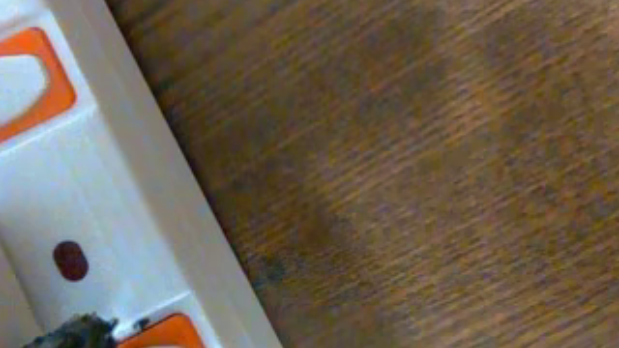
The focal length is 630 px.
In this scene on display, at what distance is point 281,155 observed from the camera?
12.4 cm

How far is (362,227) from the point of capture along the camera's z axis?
12.1cm

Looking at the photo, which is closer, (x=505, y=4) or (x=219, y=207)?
(x=505, y=4)

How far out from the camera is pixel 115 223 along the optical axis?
111 mm

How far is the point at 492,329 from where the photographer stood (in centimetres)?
11.4

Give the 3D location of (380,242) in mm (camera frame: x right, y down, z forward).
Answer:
(14, 13, 120)

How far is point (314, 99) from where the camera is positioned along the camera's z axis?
12.2 cm

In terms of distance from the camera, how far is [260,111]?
125 millimetres

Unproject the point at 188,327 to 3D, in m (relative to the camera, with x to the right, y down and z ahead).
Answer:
(-0.019, 0.025, 0.110)

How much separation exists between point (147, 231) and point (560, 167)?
0.07 meters

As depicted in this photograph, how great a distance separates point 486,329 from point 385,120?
43 mm

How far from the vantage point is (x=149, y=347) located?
0.361 feet

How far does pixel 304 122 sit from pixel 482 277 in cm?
4.4

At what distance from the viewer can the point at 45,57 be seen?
0.11 meters

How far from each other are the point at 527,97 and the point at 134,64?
0.07 meters

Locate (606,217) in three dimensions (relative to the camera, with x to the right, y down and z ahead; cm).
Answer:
(5.2, 0.8, 10.4)

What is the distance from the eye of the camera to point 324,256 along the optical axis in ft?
0.40

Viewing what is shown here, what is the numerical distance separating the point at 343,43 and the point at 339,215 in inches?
1.29
